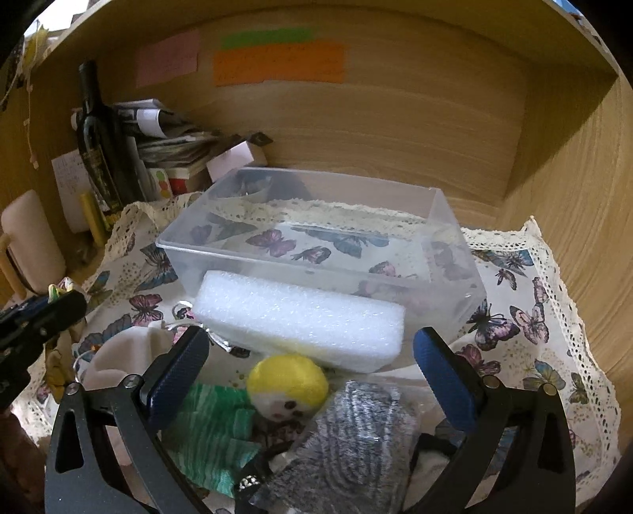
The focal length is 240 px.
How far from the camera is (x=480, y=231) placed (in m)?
0.295

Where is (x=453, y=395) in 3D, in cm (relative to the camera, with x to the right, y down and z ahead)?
(4.9, 4.6, 6.4)

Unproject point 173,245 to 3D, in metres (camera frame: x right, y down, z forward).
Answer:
(-0.108, -0.012, 0.170)

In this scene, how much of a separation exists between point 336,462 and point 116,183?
36.2 cm

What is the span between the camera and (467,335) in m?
0.192

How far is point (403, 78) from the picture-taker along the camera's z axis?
0.262m

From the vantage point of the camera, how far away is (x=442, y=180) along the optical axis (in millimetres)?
353

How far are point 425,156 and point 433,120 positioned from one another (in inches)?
2.44

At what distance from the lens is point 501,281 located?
22.1cm

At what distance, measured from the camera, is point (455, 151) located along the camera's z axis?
31.6 centimetres

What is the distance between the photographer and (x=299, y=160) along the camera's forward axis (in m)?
0.373

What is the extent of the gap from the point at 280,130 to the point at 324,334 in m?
0.338

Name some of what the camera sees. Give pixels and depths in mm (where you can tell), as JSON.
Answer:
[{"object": "white cloth", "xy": [119, 356], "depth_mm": 101}, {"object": "yellow-headed doll", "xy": [287, 386], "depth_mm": 120}, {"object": "clear plastic bin", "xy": [317, 206]}, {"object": "white foam block", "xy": [301, 316], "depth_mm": 118}]

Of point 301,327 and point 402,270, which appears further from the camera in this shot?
point 402,270

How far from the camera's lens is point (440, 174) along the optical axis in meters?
0.346

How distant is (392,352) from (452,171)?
358 mm

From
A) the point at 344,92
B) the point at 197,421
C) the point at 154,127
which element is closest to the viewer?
the point at 197,421
